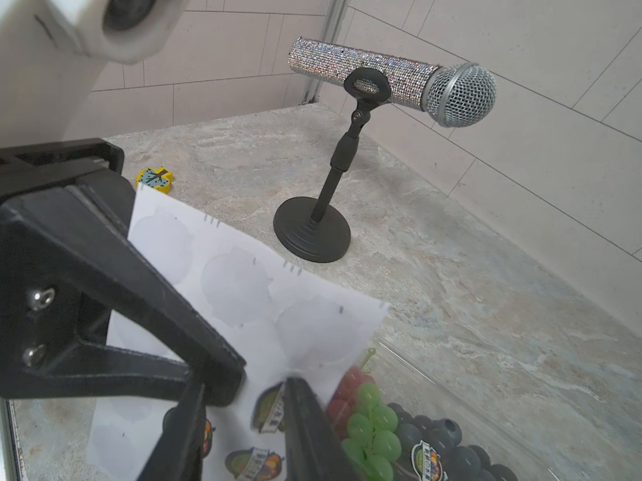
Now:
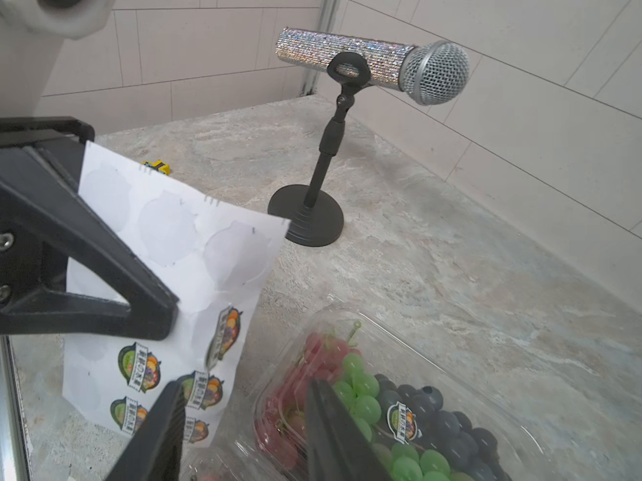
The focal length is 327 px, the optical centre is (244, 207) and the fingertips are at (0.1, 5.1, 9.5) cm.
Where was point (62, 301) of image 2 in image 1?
[103, 358]
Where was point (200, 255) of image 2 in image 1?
[274, 324]
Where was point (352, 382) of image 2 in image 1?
[369, 414]
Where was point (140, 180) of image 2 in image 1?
[205, 232]
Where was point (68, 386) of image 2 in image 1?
[95, 446]
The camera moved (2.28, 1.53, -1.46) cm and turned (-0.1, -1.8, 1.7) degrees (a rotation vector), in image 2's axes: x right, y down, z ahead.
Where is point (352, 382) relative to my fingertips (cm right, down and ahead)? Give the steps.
Match in image 1: (369, 414)
Lens distortion: small
Without the rotation = (369, 414) rotated by (0.1, 1.8, -1.7) degrees = (387, 412)
Shift in x = 387 - 352 = 35 px
Pixels from centre = 387 - 244 = 143 px
Depth = (focal length * move right - pixels from centre * move ahead) / shift = (327 * 2.28 - 143 * (-1.46)) / 35 = (745.56 - (-208.78)) / 35 = 954.34 / 35 = 27.3 cm
Right of the camera ≈ 9.1 cm
Down from the camera ≈ 13.5 cm
From the fingertips = (right, down, depth) - fingertips = (9.1, 13.5, 27.3) - (0.1, 5.1, 9.5) = (9.0, 8.4, 17.8) cm
Between the fingers? no
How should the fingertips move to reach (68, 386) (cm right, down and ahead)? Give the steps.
Match in image 1: (95, 446)
Lens distortion: small
Without the rotation = (95, 446) rotated by (0.1, 1.8, -1.7) degrees = (114, 446)
Shift in y = 446 - 386 = 60 px
Pixels from centre = 446 - 207 = 239 px
Depth = (focal length * move down - pixels from centre * move ahead) / shift = (327 * 1.53 - 239 * (-1.46)) / 60 = (500.31 - (-348.94)) / 60 = 849.25 / 60 = 14.2 cm
Right of the camera ≈ -7.6 cm
Down from the camera ≈ 7.2 cm
From the fingertips = (right, down, depth) - fingertips = (-7.6, 7.2, 14.2) - (0.1, 5.1, 9.5) = (-7.7, 2.1, 4.7) cm
Between the fingers? no
